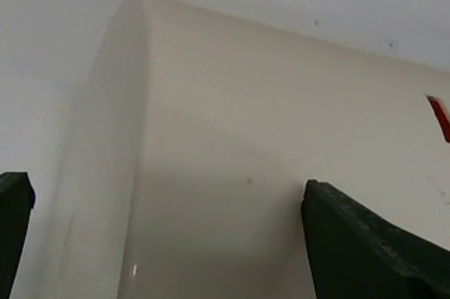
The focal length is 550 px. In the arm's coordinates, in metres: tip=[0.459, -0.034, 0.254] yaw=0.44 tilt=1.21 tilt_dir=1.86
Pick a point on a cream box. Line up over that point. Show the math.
Cream box: at (291, 207)
Where the gripper would land: (162, 190)
Error right in the picture ≈ 0.035 m
Error up in the picture ≈ -0.003 m
Picture right, in the arm's axes = (cos(yaw), sin(yaw)) = (cos(0.44), sin(0.44)) = (0.905, 0.426)
Picture up, in the arm's axes = (-sin(yaw), cos(yaw)) = (-0.426, 0.905)
Move = error right * picture right + error up * picture up = 0.035 * (0.905, 0.426) + (-0.003) * (-0.426, 0.905) = (0.033, 0.012) m
Target = tip + move = (0.459, -0.034) + (0.033, 0.012) = (0.492, -0.022) m
Distance to move = sqrt(0.033^2 + 0.012^2) = 0.035 m
Already lined up (within 0.02 m)? 0.035 >= 0.02, so no
